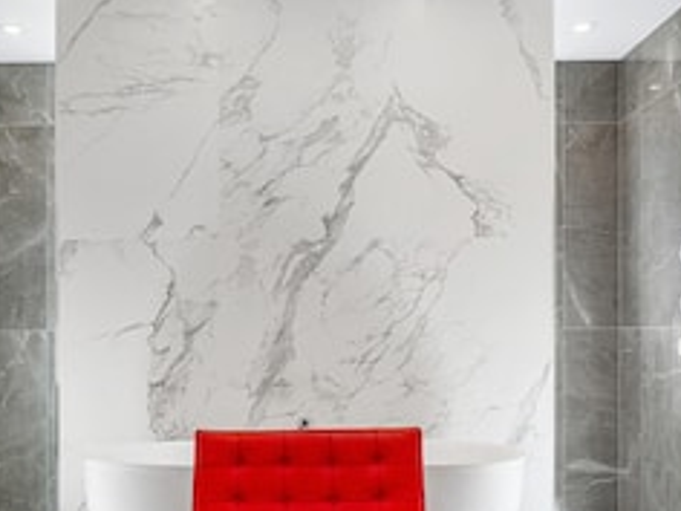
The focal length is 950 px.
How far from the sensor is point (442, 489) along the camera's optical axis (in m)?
3.36

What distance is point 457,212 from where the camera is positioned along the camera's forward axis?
14.4 feet

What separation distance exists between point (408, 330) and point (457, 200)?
633 millimetres

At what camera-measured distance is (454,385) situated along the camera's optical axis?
4.30 meters

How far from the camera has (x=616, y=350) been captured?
544 centimetres

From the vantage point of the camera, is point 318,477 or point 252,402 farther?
point 252,402

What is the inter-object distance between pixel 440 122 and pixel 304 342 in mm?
1179

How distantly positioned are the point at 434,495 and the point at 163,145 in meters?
2.03

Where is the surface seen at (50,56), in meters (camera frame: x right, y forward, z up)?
(-1.64, 5.42, 1.11)

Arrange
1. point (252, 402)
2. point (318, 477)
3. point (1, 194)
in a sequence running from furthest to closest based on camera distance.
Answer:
point (1, 194), point (252, 402), point (318, 477)

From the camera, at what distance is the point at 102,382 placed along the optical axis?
4.25 m

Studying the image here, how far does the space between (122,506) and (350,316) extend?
4.63 feet

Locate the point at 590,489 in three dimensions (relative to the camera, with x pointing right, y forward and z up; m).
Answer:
(1.41, 5.36, -1.34)

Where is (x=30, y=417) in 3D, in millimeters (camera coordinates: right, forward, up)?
(-1761, 5271, -922)

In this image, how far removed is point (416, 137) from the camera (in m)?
4.41

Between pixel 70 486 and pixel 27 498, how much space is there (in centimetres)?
122

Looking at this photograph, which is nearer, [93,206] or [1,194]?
[93,206]

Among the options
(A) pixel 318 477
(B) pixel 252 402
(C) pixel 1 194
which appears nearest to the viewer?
(A) pixel 318 477

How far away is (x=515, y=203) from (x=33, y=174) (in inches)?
109

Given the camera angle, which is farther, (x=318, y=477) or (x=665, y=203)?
(x=665, y=203)

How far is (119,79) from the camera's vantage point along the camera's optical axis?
14.3 feet

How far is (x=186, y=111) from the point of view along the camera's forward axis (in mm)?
4371

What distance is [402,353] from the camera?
14.1ft
